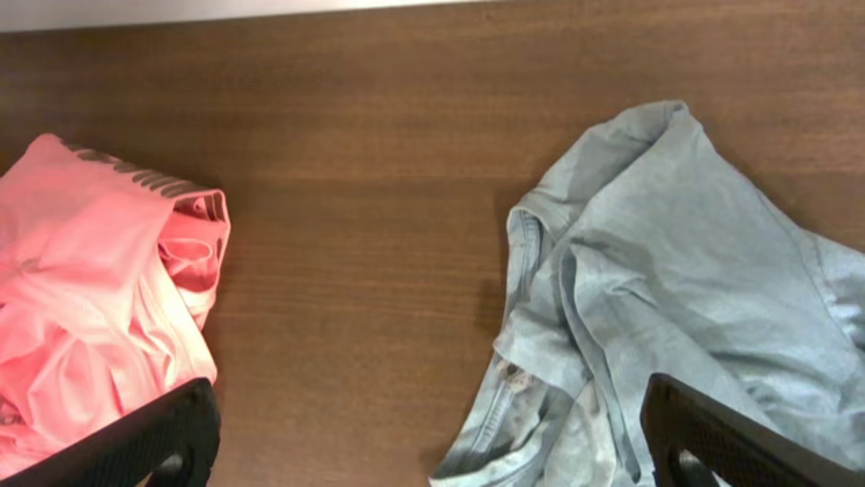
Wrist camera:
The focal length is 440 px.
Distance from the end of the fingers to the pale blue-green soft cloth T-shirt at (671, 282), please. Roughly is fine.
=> 24 centimetres
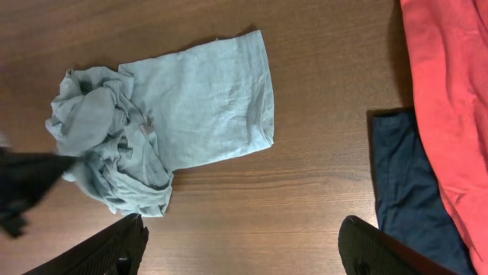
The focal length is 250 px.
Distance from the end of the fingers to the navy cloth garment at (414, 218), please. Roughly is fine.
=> 32 centimetres
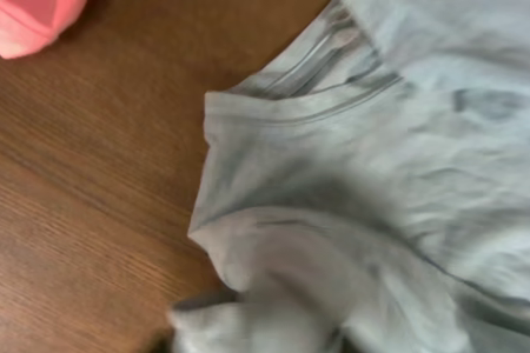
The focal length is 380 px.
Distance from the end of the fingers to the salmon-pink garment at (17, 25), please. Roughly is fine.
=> 20 centimetres
